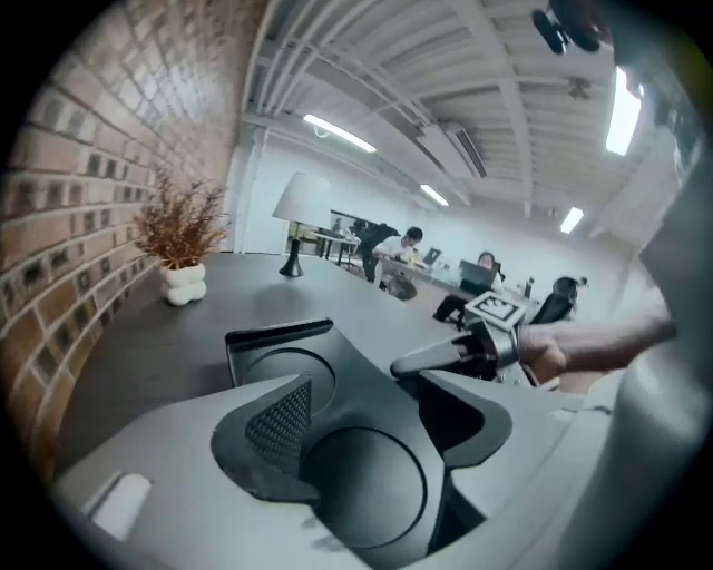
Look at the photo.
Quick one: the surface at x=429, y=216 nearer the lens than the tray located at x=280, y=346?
no
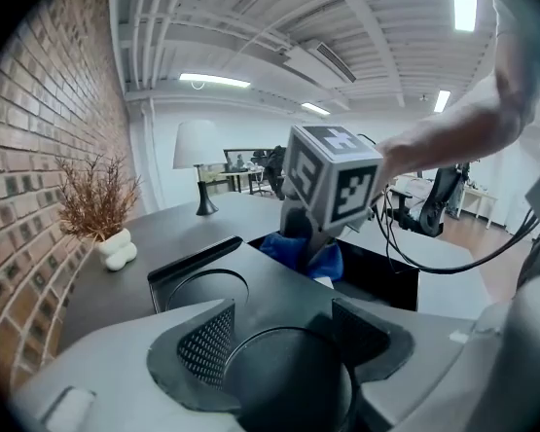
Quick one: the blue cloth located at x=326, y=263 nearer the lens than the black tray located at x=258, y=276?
no
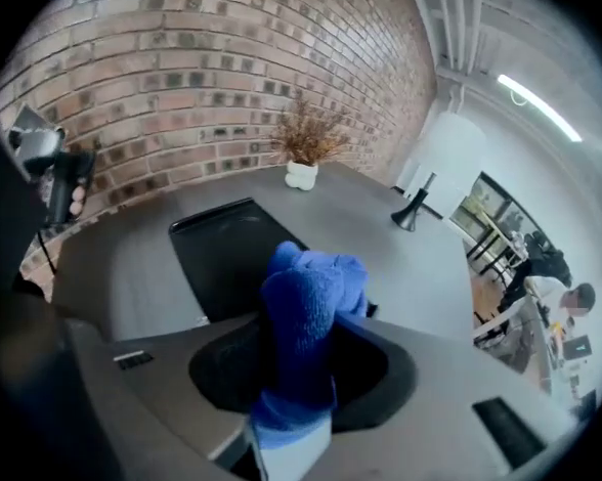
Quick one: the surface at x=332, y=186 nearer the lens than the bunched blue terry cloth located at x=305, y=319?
no
